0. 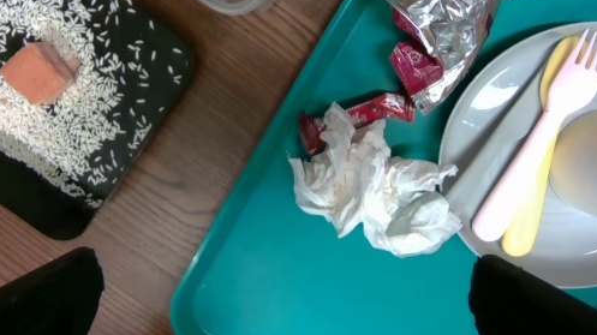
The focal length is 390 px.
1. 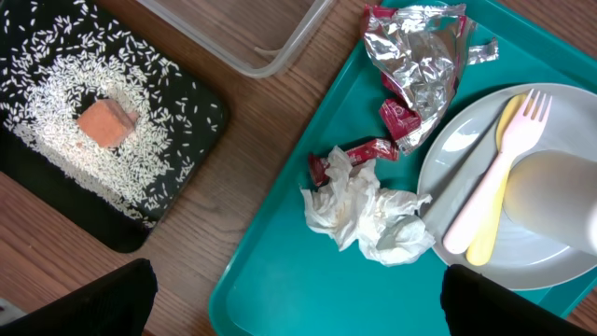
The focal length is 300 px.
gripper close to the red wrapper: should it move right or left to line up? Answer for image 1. right
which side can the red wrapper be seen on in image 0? right
